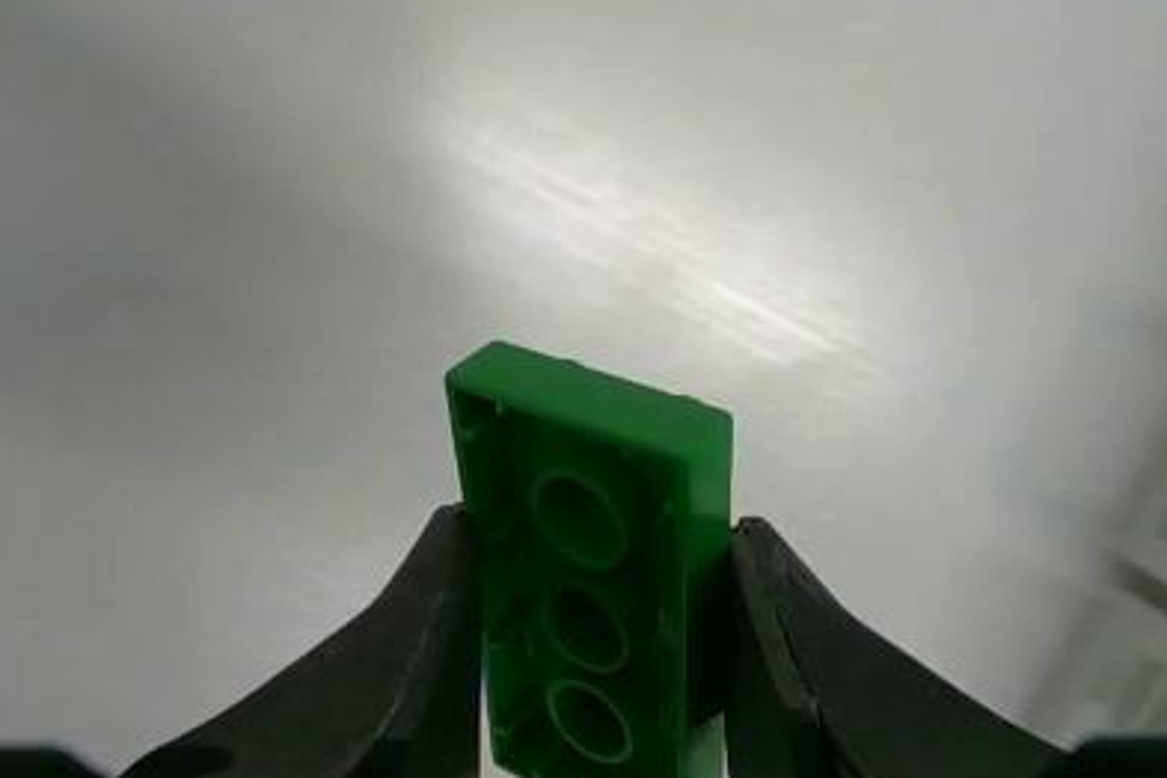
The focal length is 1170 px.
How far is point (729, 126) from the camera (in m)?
0.32
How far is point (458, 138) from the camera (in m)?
0.31
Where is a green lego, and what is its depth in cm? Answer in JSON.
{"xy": [598, 473], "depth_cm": 11.8}
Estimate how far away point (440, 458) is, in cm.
32.2
